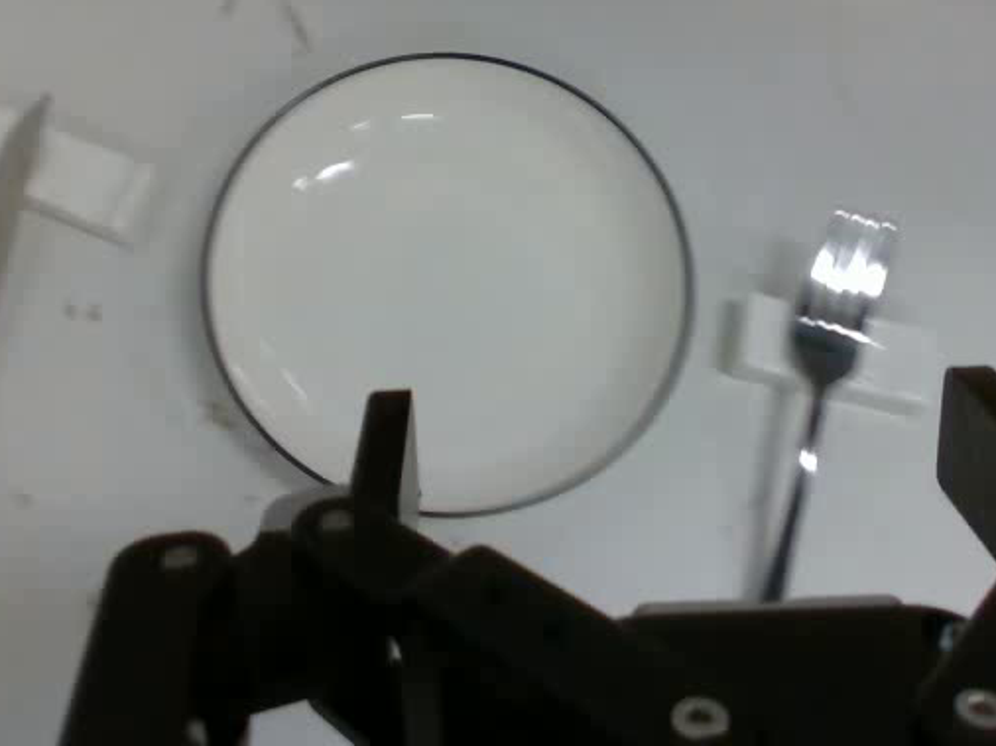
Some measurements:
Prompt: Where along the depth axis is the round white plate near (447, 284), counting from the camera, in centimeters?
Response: That's 46.8 cm.

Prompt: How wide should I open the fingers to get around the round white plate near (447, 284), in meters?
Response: Best guess: 0.184 m.

